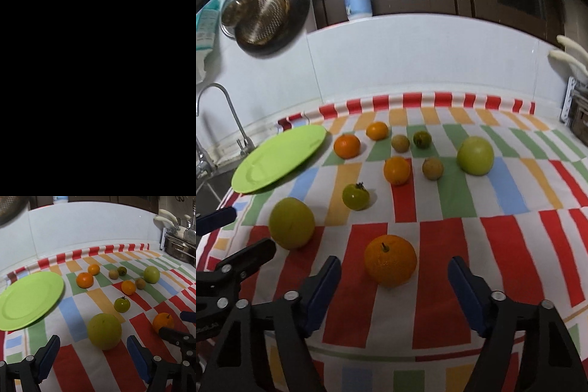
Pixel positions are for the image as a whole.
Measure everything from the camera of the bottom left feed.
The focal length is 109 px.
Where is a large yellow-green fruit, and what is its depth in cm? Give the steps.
Position in the image: (104, 331)
Endpoints: (101, 313), (108, 350)
Size in pixels = sqrt((108 - 101)^2 + (350 - 313)^2) = 38 px
Real size ≈ 5.0 cm
Distance from the camera = focal length * real size / size in pixels = 109 * 5.0 / 38 = 14.3 cm
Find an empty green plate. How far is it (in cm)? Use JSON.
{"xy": [27, 300], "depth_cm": 24.1}
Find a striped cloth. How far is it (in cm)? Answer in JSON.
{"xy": [76, 365], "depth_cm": 14.1}
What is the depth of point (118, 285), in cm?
26.9
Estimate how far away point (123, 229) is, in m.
0.41
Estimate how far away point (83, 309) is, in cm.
21.7
